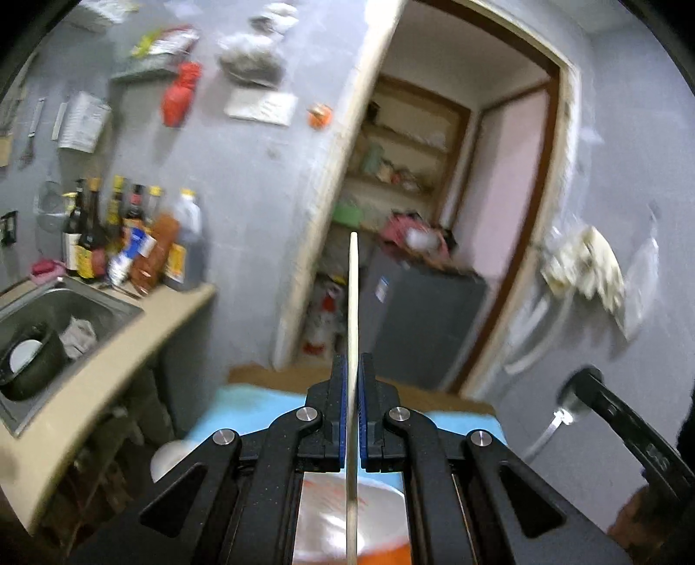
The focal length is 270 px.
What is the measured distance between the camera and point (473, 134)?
5.181ft

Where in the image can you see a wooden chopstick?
(352, 300)

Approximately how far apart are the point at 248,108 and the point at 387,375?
1232 mm

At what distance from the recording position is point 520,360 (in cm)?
81.8

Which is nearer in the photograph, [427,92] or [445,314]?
[445,314]

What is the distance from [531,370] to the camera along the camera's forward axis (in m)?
0.767

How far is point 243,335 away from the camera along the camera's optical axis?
0.748m

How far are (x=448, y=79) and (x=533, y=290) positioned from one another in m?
1.796

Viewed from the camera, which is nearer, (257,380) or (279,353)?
(257,380)

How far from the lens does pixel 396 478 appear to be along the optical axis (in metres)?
0.303

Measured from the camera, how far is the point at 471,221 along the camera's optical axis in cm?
152.6

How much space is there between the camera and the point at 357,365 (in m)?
0.116

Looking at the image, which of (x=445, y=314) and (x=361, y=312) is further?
(x=361, y=312)

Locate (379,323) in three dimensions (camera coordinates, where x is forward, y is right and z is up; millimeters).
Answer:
(1185, 135, -133)

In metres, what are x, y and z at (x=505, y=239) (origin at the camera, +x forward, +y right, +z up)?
(1.142, 0.776, 0.268)

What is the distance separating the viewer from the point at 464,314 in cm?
121.0

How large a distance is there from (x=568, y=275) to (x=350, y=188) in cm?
162.4

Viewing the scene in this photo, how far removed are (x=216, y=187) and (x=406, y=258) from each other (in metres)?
0.918
